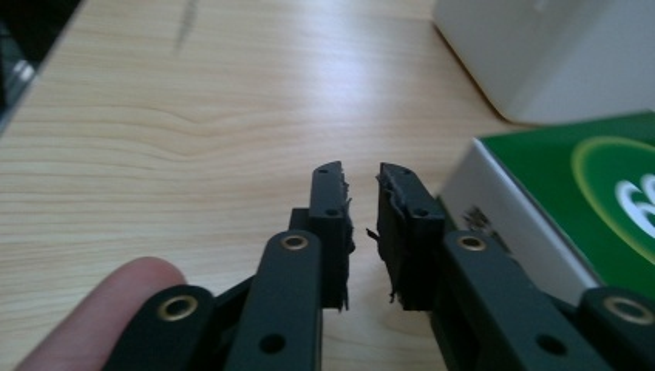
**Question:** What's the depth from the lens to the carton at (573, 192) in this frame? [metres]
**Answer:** 0.115 m.

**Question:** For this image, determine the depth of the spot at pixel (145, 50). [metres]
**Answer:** 0.227 m.

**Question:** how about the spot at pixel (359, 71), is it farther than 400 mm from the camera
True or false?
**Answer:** False.

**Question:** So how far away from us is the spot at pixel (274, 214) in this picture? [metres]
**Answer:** 0.161 m.

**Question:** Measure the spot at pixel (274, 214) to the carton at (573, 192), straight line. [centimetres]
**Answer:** 12.1 cm.

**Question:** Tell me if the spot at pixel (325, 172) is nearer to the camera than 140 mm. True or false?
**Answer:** True.

